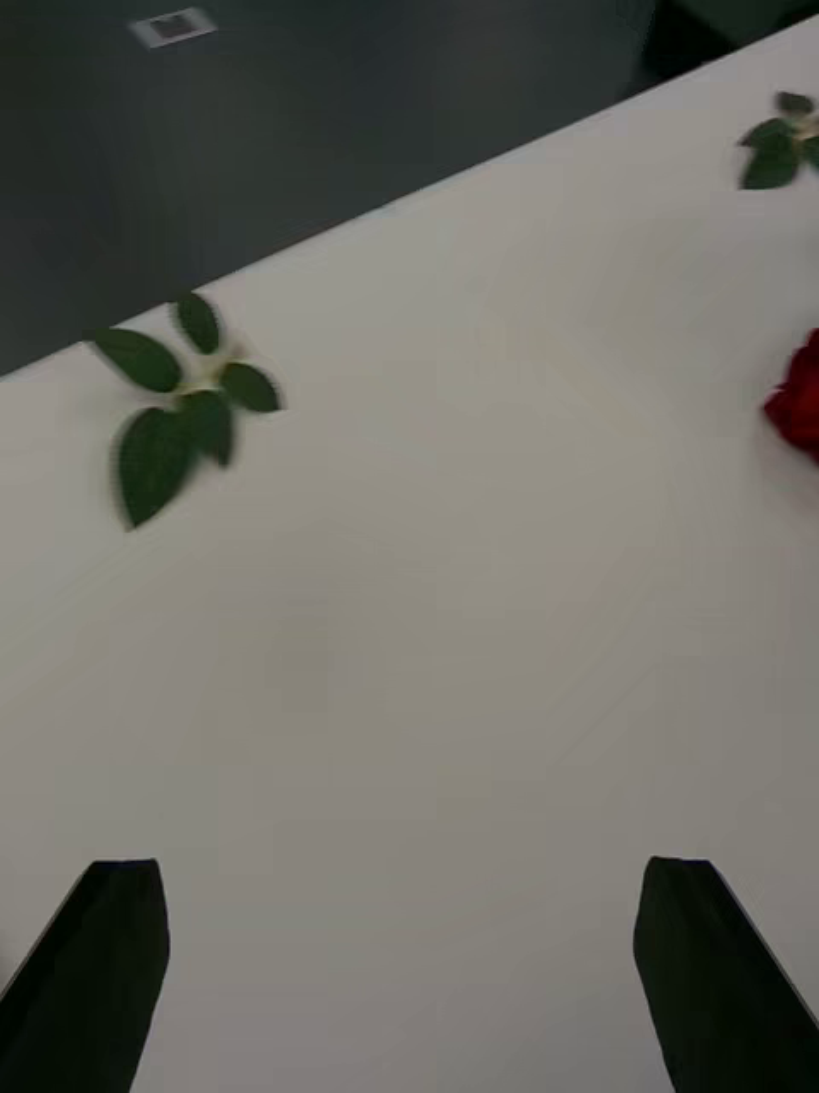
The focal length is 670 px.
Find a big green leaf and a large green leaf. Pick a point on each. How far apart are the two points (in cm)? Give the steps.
Big green leaf: pixel (137, 359), depth ~ 39.8 cm
Large green leaf: pixel (251, 388), depth ~ 41.9 cm
Gap across the image ~ 6.5 cm
Depth gap = 41.9 - 39.8 = 2.1 cm
Straight-line distance = sqrt(gap across the image**2 + depth gap**2) = sqrt(6.5**2 + 2.1**2) = 6.8 cm
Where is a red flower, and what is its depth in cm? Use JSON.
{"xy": [794, 407], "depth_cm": 40.3}
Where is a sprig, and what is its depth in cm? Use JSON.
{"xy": [154, 456], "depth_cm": 38.6}
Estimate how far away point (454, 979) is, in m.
0.285
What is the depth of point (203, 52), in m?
2.010
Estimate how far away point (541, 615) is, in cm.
36.6
